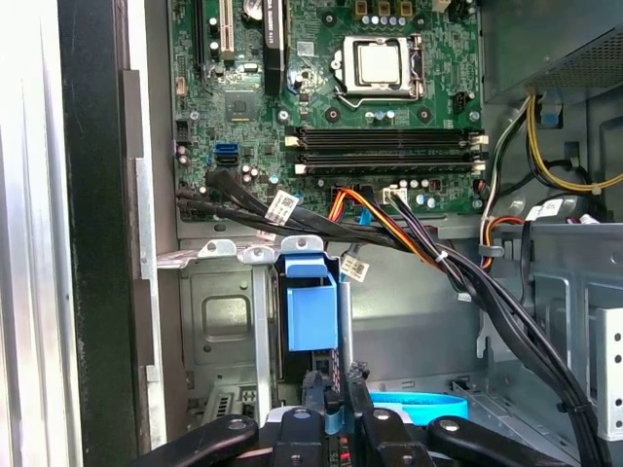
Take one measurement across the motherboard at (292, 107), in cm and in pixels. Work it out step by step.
Real size ≈ 24.5 cm
Edges: (174, 107), (480, 107)
Apparent size = 480 - 174 = 306 px
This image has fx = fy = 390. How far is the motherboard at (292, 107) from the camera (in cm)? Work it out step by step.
Distance from the camera = focal length · real size / apparent size = 390 · 24.5 / 306 = 31.2 cm
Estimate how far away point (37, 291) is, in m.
0.289
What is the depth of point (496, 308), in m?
0.227
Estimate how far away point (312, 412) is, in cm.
11.4
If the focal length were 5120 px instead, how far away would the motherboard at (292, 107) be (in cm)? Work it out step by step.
Distance from the camera = focal length · real size / apparent size = 5120 · 24.5 / 306 = 409.9 cm
